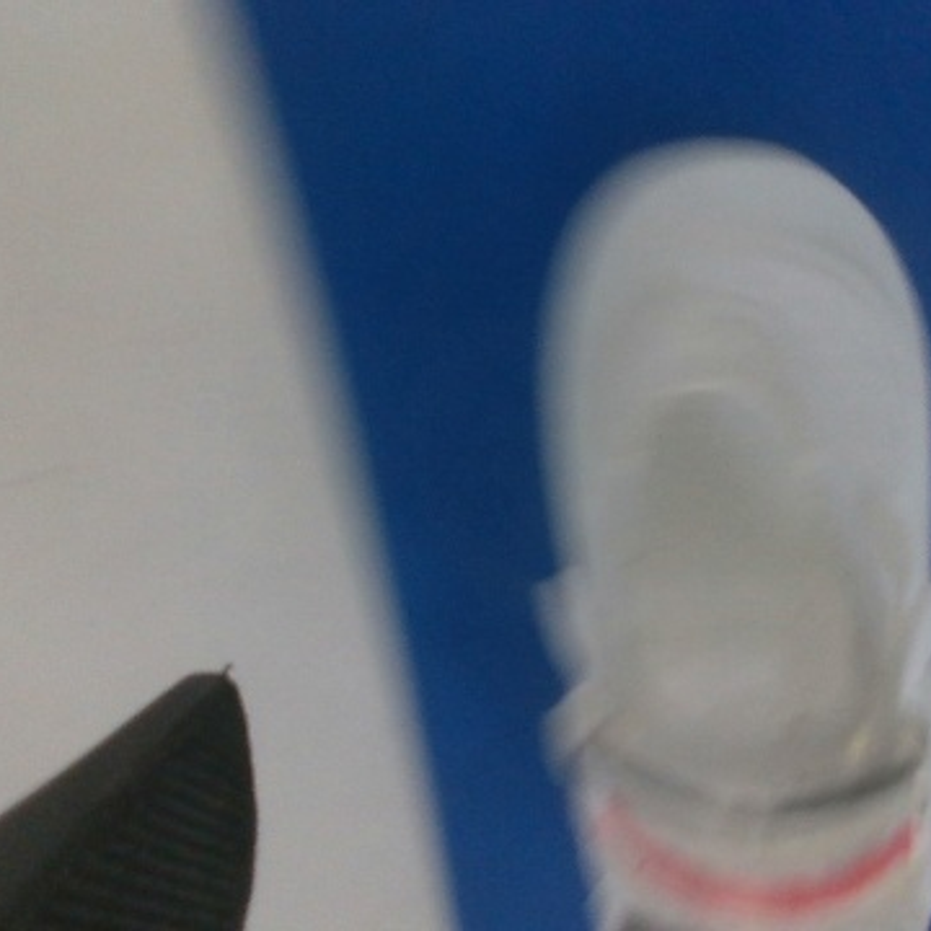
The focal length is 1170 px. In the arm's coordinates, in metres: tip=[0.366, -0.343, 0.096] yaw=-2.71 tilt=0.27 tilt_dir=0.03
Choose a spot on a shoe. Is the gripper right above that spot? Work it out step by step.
Shoe: pixel (743, 645)
Where the gripper would land: (711, 515)
Error right in the image ≈ 0.006 m
Error up in the image ≈ -0.024 m
Image right, in the arm's axes = (cos(yaw), sin(yaw)) = (cos(-2.71), sin(-2.71)) = (-0.908, -0.418)
Image up, in the arm's axes = (-sin(yaw), cos(yaw)) = (0.418, -0.908)
Move = error right × image right + error up × image up = 0.006 × (-0.908, -0.418) + (-0.024) × (0.418, -0.908) = (-0.015, 0.019) m
Goal = tip + move = (0.366, -0.343) + (-0.015, 0.019) = (0.351, -0.324) m
Length of the move = √((-0.015)² + 0.019²) = 0.024 m
Lined up (within 0.02 m)? 0.024 ≥ 0.02, so no
